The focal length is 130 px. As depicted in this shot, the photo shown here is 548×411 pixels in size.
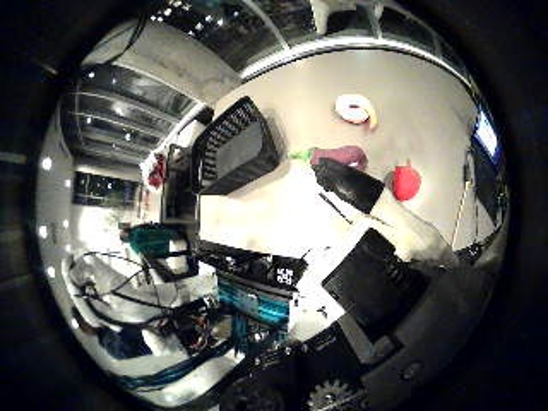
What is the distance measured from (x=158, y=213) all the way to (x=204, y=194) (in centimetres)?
121.1

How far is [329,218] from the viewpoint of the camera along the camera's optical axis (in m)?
0.352

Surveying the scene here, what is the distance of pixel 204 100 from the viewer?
1238mm

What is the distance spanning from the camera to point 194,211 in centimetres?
181.7

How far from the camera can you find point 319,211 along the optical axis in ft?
1.208

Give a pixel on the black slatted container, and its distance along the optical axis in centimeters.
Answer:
(240, 148), 54.5 centimeters

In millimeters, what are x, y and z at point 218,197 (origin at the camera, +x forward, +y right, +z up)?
(592, -259, 22)

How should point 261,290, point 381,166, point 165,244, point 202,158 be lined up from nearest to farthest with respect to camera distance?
1. point 381,166
2. point 261,290
3. point 202,158
4. point 165,244

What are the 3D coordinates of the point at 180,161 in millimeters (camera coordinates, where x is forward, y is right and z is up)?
(2369, -1996, 886)

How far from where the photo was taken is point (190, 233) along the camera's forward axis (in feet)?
6.177

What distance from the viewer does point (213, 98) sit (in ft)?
4.066

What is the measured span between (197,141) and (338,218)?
0.667 m

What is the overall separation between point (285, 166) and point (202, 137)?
1.401 feet

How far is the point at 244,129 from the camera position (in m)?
0.547

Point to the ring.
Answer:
[355, 110]

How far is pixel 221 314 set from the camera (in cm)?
42.1

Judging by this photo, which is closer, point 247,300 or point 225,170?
point 247,300

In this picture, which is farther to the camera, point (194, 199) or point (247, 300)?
point (194, 199)

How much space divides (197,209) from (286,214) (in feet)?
4.919
